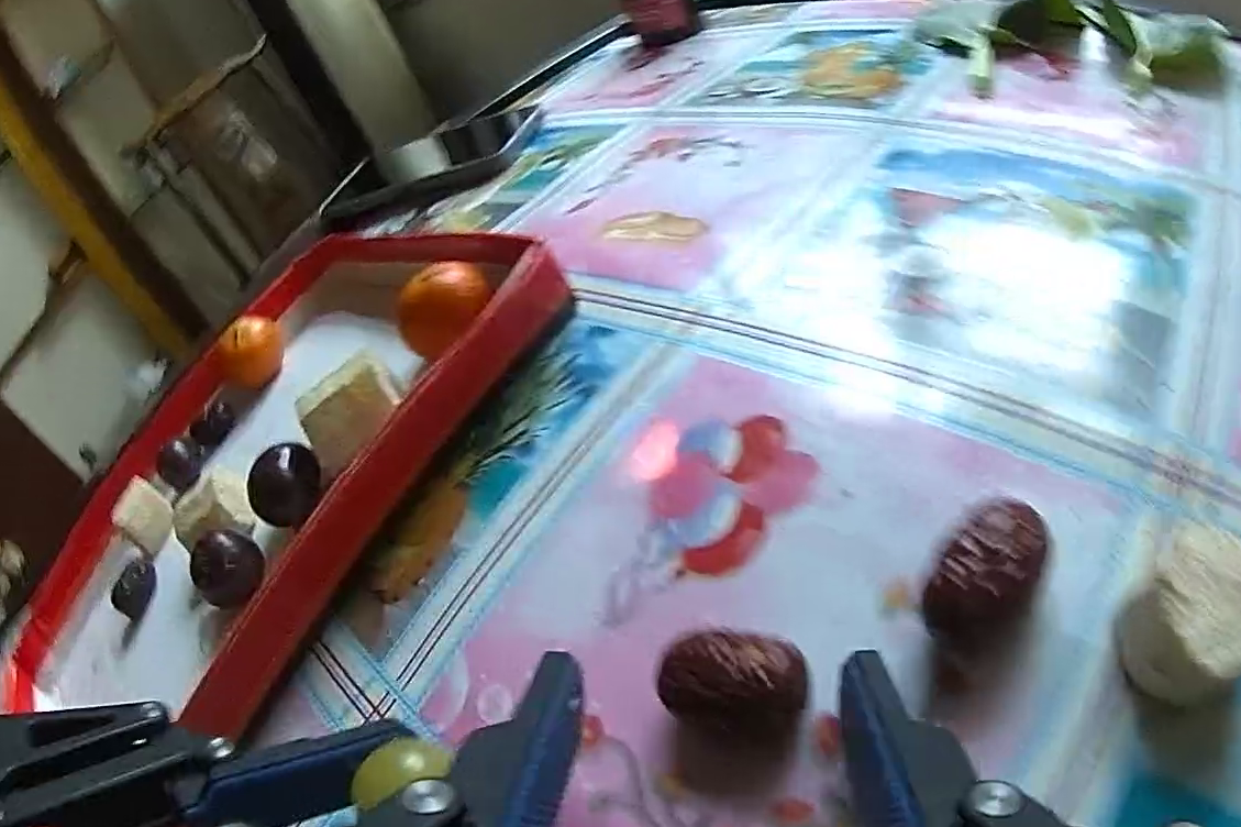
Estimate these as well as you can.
Suppose the image is mirrored across its vertical midline. Is the red-rimmed tray at pixel 217,682 then right or left of centre? Right
Panning which way, left or right, would carry the red-rimmed tray at pixel 217,682 out of view before it ever reaches the centre? Right
